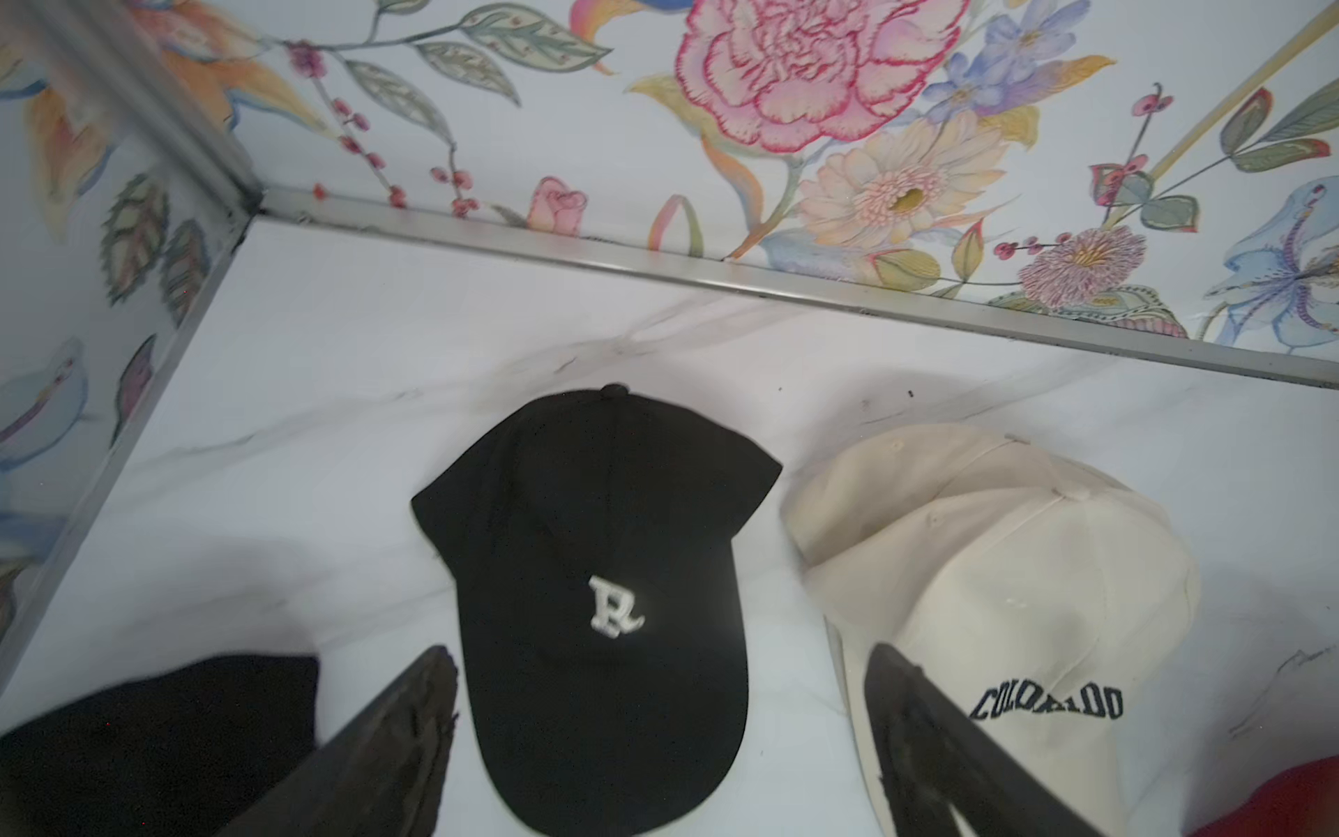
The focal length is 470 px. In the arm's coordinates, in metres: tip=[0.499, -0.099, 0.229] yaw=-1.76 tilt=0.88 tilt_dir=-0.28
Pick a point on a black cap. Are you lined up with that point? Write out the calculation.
Black cap: pixel (583, 518)
Spot straight below the gripper: (630, 643)
Error right in the picture ≈ -0.026 m
Error up in the picture ≈ 0.055 m
Picture right, in the arm's axes = (cos(yaw), sin(yaw)) = (cos(-1.76), sin(-1.76)) = (-0.188, -0.982)
Picture up, in the arm's axes = (-sin(yaw), cos(yaw)) = (0.982, -0.188)
Move = error right · picture right + error up · picture up = -0.026 · (-0.188, -0.982) + 0.055 · (0.982, -0.188) = (0.059, 0.015) m
Goal = tip + move = (0.499, -0.099) + (0.059, 0.015) = (0.558, -0.084) m
Length of the move = √(0.059² + 0.015²) = 0.061 m
Lined up (within 0.02 m)? 0.061 ≥ 0.02, so no
